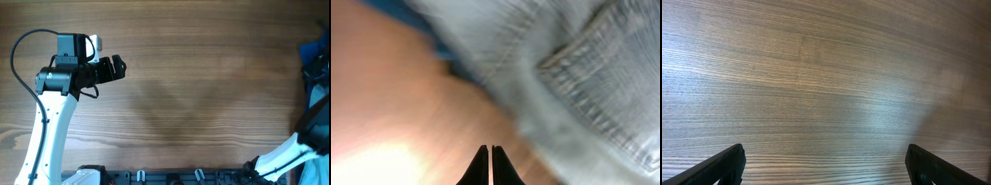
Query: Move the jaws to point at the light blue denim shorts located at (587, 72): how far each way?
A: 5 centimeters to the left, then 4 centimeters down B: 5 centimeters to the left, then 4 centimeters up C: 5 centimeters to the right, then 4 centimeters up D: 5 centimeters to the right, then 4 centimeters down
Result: C: 5 centimeters to the right, then 4 centimeters up
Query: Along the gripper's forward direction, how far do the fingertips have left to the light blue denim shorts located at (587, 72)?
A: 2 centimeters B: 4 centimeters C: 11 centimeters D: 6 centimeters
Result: A: 2 centimeters
